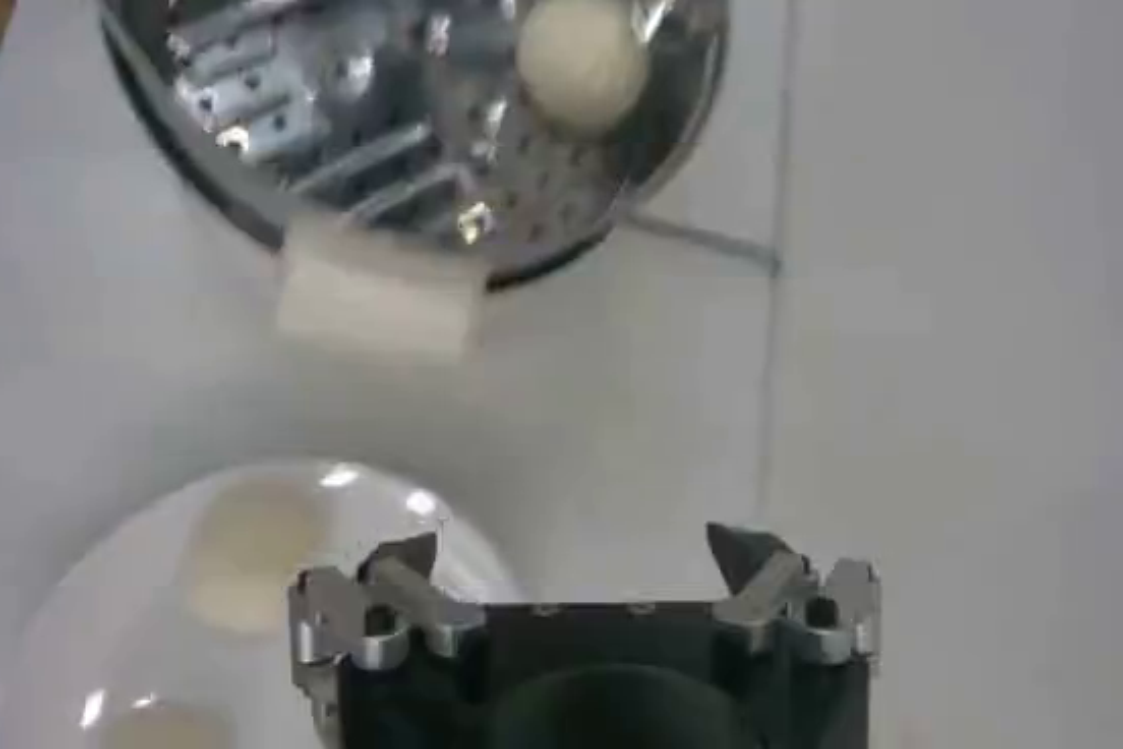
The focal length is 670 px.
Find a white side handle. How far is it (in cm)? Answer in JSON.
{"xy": [381, 308], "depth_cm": 28.0}
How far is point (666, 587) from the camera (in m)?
0.519
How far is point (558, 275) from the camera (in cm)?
52.8
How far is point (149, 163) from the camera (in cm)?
43.9
